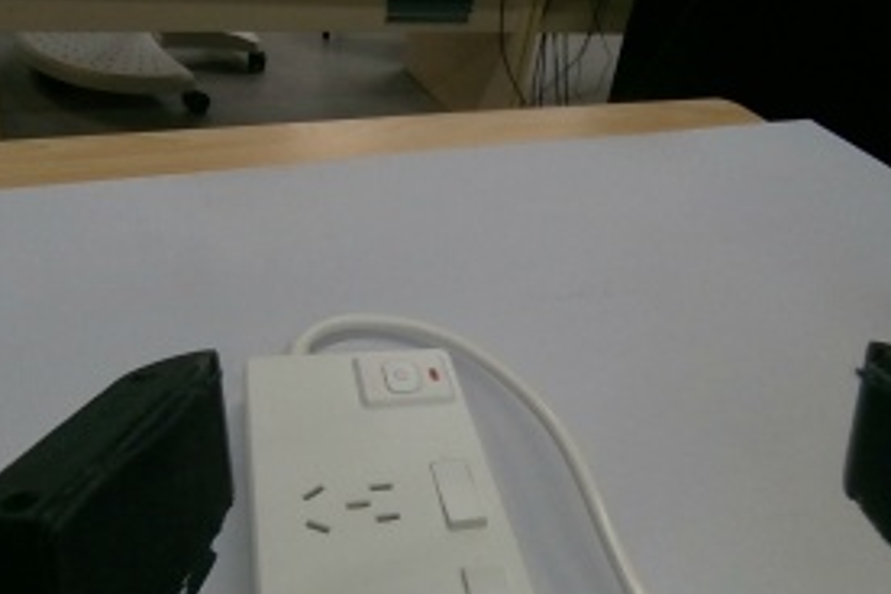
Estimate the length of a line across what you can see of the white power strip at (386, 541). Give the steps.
Actual span ~ 8.4 cm
Edge pixels: (258, 549), (512, 534)
Span in the image = sqrt((512 - 258)**2 + (549 - 534)**2) = 254 px
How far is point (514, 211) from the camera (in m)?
0.455
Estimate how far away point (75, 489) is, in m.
0.062
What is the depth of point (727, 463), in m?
0.317
